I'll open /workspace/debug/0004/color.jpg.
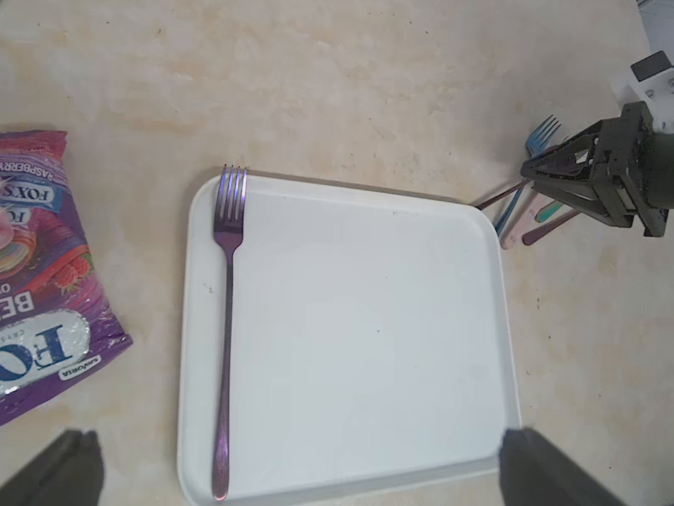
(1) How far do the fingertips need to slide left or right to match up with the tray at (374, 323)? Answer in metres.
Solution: right 0.075
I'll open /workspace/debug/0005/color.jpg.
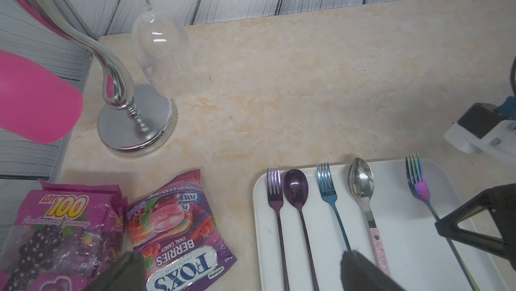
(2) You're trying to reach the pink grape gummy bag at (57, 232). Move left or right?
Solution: left
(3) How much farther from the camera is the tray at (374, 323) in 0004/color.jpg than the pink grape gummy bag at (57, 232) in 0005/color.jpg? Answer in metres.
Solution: 0.089
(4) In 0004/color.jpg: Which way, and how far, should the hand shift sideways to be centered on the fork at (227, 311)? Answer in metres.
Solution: left 0.041
